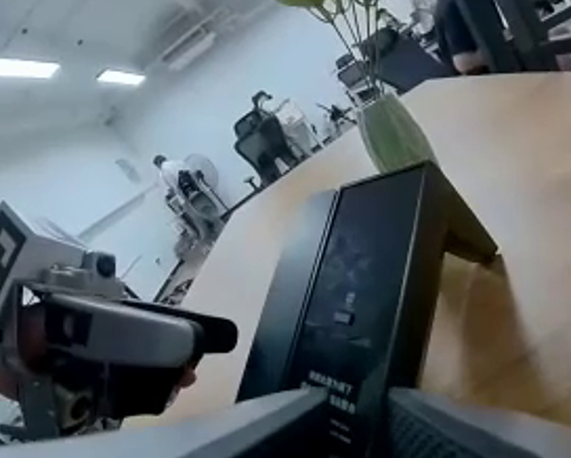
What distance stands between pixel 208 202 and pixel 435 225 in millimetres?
4881

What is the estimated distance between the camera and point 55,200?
3767mm

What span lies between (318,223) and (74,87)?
213.33 inches

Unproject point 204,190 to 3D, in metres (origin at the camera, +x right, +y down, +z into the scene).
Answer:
(-1.221, -0.578, 4.802)

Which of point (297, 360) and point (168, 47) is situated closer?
point (297, 360)

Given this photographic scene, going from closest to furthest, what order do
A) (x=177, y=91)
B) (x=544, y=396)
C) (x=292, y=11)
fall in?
(x=544, y=396) < (x=292, y=11) < (x=177, y=91)

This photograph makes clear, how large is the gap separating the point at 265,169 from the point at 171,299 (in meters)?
2.010

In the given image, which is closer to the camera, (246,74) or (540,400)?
(540,400)

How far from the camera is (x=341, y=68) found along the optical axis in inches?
188.28

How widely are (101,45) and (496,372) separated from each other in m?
5.316

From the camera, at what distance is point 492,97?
0.435 metres

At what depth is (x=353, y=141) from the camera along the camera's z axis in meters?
0.813

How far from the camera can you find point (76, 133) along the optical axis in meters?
4.676

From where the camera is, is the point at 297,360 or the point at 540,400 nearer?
the point at 540,400

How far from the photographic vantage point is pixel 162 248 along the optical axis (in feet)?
17.099

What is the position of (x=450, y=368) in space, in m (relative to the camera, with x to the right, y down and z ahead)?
(0.092, 0.082, 0.157)

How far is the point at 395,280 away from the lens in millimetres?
135

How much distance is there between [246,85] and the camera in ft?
16.713

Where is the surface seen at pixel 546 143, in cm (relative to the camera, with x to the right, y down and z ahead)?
(26.1, -8.9, 24.7)

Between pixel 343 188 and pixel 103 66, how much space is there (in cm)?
547.5

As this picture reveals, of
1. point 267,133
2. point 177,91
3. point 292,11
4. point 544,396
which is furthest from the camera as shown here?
point 177,91

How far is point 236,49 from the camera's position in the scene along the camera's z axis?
194.84 inches

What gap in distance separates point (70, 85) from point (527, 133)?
5.382 metres
